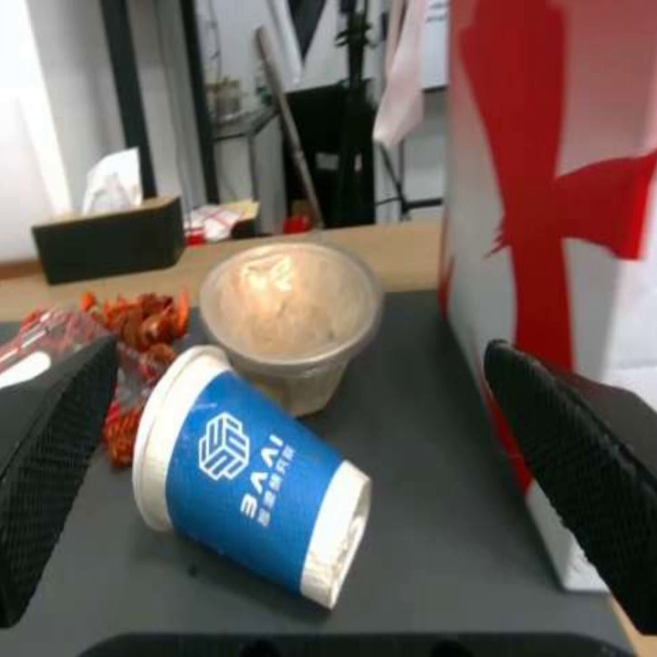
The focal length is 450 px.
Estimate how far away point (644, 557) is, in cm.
7.5
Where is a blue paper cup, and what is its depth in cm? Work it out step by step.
Position in the image: (253, 474)
Opposite edges: (142, 418), (367, 522)
Apparent size = sqrt((367 - 142)^2 + (522 - 418)^2) = 248 px
Real size ≈ 13.5 cm
Depth = focal length * real size / apparent size = 450 * 13.5 / 248 = 24.5 cm
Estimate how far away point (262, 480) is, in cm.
23.2
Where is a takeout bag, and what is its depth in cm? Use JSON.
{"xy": [581, 182], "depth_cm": 17.4}
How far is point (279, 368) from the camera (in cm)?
30.8
